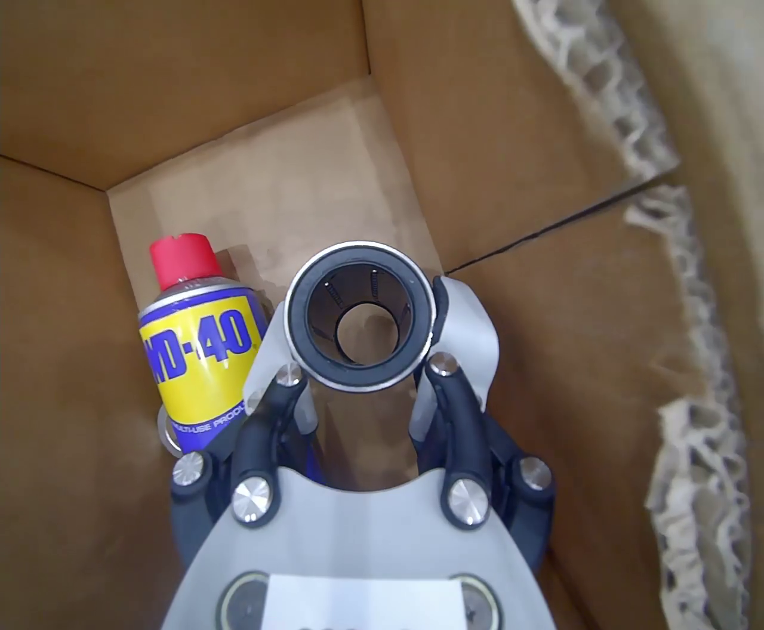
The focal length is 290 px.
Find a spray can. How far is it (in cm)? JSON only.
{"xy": [203, 331], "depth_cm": 13.7}
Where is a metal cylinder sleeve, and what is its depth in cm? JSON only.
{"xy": [343, 276], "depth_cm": 10.2}
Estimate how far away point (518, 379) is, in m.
0.111
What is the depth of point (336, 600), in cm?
4.3
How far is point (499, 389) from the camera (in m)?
0.145
